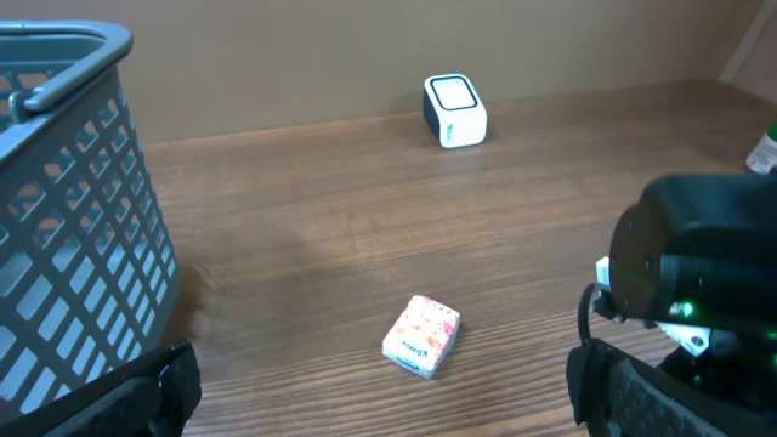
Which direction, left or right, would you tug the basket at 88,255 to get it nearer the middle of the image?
right

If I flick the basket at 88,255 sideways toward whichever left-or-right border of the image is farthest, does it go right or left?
right

